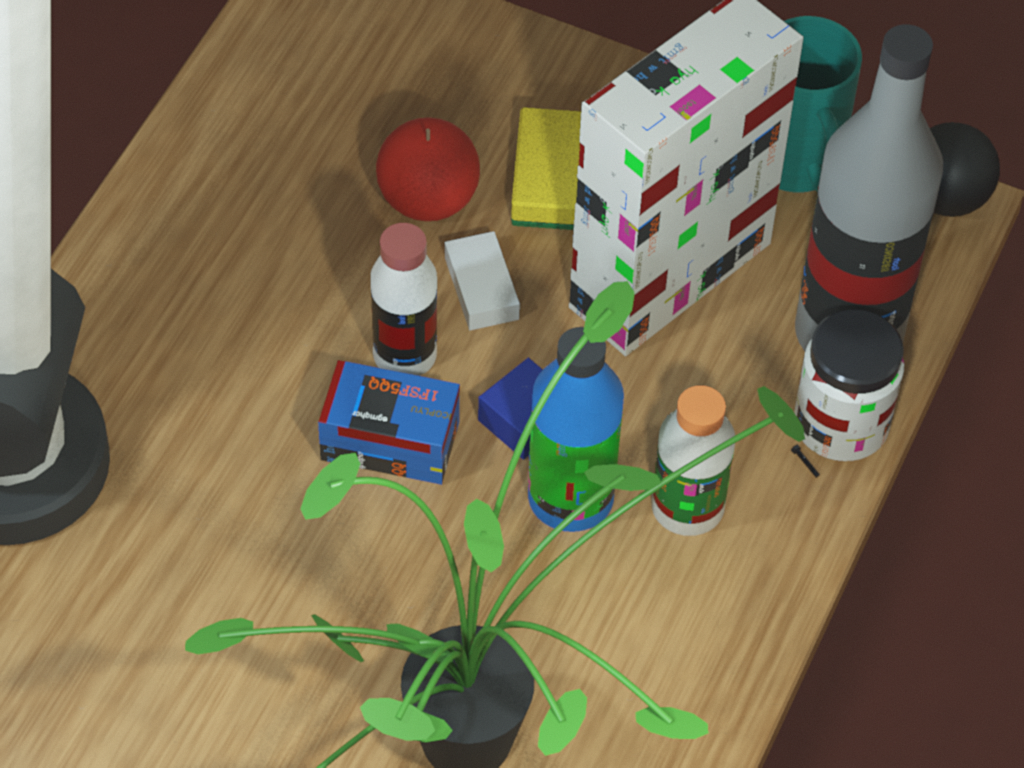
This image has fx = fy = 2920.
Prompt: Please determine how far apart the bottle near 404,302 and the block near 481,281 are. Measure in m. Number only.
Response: 0.11

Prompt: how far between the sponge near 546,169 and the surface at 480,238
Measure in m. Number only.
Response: 0.07

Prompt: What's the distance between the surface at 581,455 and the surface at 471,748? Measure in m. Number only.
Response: 0.21

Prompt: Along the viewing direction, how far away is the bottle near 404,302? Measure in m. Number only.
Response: 1.91

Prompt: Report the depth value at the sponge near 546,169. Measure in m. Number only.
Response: 2.06

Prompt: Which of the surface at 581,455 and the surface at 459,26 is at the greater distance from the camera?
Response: surface at 459,26

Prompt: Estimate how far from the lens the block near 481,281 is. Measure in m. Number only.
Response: 2.01

